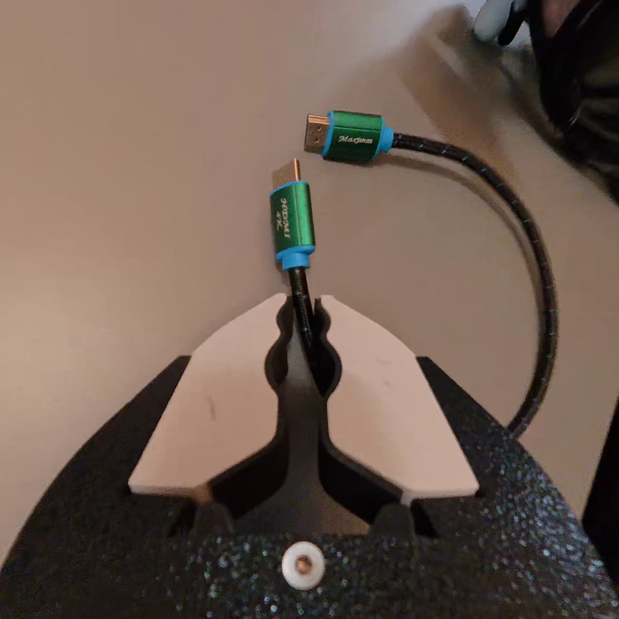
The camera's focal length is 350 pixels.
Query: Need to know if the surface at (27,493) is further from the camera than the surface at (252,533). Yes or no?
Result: no
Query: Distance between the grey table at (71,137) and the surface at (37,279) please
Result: 5.6 cm
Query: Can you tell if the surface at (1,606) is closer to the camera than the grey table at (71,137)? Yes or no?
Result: yes
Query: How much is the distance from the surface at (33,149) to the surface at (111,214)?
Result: 3.3 cm
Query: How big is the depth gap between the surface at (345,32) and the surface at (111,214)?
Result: 6.6 cm
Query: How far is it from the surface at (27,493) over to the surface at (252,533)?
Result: 7.5 cm
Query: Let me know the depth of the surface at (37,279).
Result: 11.9 cm
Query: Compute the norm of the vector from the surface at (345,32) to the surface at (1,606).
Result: 25.3 cm
